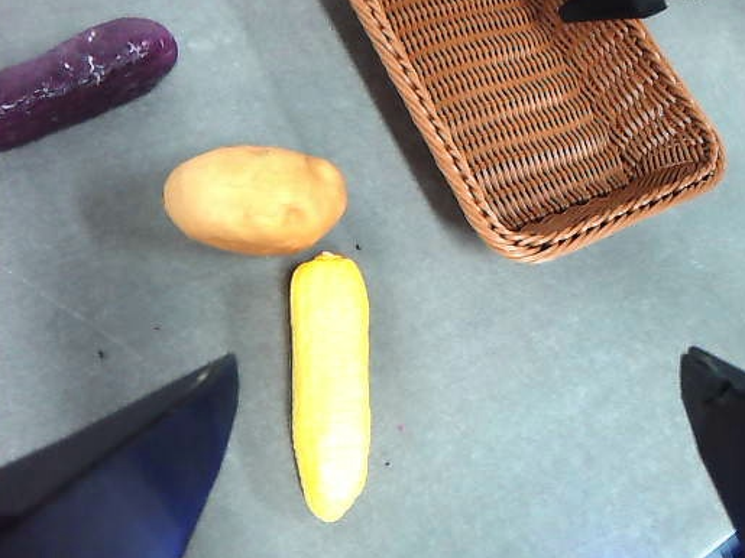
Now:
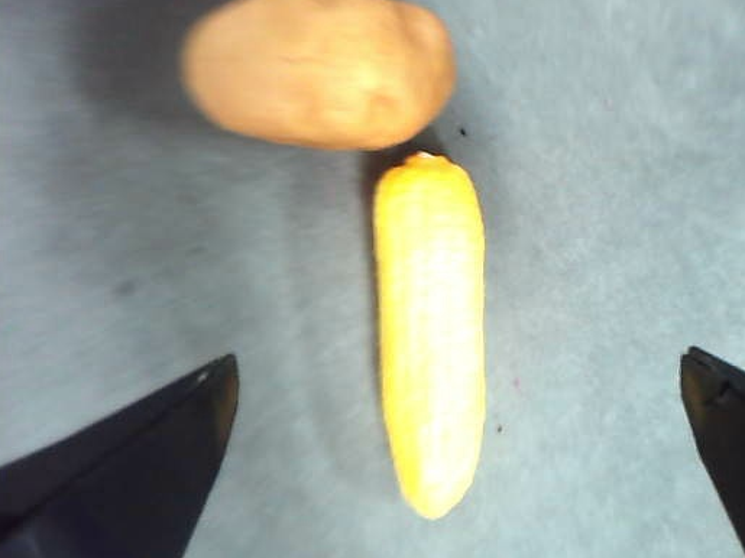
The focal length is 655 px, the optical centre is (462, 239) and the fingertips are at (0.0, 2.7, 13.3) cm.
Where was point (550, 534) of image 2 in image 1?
[430, 551]
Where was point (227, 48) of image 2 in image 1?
[192, 181]
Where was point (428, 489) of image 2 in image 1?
[326, 489]
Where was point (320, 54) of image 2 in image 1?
[253, 181]
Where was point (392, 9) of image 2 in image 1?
[303, 158]
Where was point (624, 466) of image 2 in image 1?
[488, 495]
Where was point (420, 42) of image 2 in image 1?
[321, 177]
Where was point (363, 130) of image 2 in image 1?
[281, 232]
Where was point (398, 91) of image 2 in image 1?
[305, 205]
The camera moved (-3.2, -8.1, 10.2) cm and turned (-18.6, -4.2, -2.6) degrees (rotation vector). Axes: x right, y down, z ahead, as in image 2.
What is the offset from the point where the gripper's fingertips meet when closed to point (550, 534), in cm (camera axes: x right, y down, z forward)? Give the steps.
In image 1: (430, 551)
Lens distortion: small
Corrected for the turn = (430, 551) rotated by (18.6, 4.2, 2.6) degrees = (471, 317)
Disparity in y = 317 − 534 = -217 px
Pixels from centre = 317 − 239 = 78 px
Depth = (focal length × move down − pixels from centre × move ahead) / disparity = (655 × (-8.1) − 78 × 10.2) / (-217) = (-5305.5 − 795.6) / (-217) = -6101.1 / (-217) = 28.1 cm
Right of the camera = (x − centre x) × depth / focal length = (550 − 462) × 28.1 / 655 = 3.8 cm
Down from the camera = (y − centre y) × depth / focal length = (534 − 239) × 28.1 / 655 = 12.7 cm
From the fingertips = (right, down, depth) − fingertips = (3.8, 12.7, 28.1) − (0.0, 2.7, 13.3) = (3.8, 10.0, 14.8) cm
Would the fingertips close on that exact spot? no
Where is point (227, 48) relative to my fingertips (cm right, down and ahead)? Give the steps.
In image 1: (192, 181)
Lens distortion: small
Corrected for the turn = (192, 181) rotated by (18.6, 4.2, 2.6) degrees = (234, -55)
Disparity in y = -55 − 48 = -103 px
Pixels from centre = -55 − 239 = -294 px
Depth = (focal length × move down − pixels from centre × move ahead) / disparity = (655 × (-8.1) − (-294) × 10.2) / (-103) = (-5305.5 − (-2998.8)) / (-103) = -2306.7 / (-103) = 22.4 cm
Right of the camera = (x − centre x) × depth / focal length = (227 − 462) × 22.4 / 655 = -8.0 cm
Down from the camera = (y − centre y) × depth / focal length = (48 − 239) × 22.4 / 655 = -6.5 cm
From the fingertips = (right, down, depth) − fingertips = (-8.0, -6.5, 22.4) − (0.0, 2.7, 13.3) = (-8.0, -9.2, 9.1) cm
Would the fingertips close on that exact spot? no
